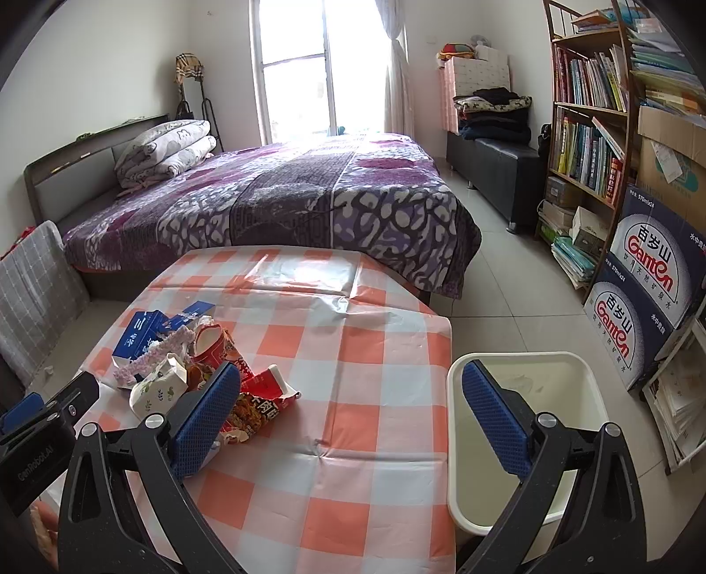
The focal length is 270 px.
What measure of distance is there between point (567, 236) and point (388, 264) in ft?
2.656

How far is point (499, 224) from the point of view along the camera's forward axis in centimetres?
122.4

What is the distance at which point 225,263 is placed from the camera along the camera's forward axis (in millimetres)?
531

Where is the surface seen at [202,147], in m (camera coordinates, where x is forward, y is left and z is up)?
(1.578, 1.100, 1.031)

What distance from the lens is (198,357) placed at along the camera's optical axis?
0.235 m

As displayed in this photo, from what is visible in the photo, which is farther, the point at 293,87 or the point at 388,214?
the point at 293,87

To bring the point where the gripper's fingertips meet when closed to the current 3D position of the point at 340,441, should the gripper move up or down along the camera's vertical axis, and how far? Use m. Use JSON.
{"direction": "down", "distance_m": 0.118}

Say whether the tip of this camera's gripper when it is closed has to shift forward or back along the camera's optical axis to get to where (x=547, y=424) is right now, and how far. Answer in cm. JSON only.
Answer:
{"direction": "back", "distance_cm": 7.0}

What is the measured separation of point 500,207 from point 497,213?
0.176m

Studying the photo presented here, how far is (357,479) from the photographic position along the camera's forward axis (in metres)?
0.209

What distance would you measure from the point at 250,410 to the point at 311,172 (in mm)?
669

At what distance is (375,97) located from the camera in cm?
205.7

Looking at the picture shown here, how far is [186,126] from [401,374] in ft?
6.788

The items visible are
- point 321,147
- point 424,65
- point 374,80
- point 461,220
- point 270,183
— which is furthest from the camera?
point 374,80

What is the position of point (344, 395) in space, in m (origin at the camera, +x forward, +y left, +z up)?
(0.288, 0.009, -0.119)

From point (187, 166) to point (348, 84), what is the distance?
1614 mm

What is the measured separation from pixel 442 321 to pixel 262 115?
8.975 feet

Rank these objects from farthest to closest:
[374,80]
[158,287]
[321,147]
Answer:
[374,80], [321,147], [158,287]

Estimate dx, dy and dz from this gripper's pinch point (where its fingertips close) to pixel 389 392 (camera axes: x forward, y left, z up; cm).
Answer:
(15.8, -4.0, -7.9)

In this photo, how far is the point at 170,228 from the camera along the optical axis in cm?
64.1

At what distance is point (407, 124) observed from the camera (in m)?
2.025

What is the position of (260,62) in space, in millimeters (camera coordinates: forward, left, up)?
(1858, 905, 2211)

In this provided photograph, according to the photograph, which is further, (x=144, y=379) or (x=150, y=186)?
(x=150, y=186)

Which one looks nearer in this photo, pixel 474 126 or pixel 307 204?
pixel 307 204

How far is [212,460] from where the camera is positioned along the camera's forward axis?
219mm

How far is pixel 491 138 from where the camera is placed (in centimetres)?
135.7

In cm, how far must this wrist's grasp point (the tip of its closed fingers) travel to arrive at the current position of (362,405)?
17.3
